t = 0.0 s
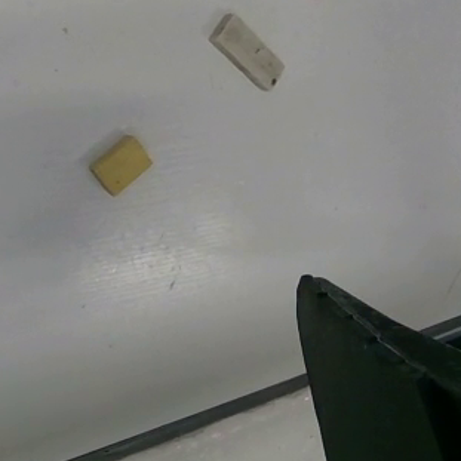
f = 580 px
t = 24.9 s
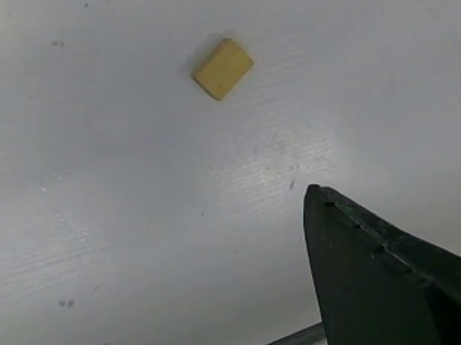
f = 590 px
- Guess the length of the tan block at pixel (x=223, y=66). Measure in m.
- 0.033 meters
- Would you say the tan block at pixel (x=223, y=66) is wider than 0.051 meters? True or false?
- false
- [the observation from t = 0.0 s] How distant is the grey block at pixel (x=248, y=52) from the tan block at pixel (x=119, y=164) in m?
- 0.112 meters
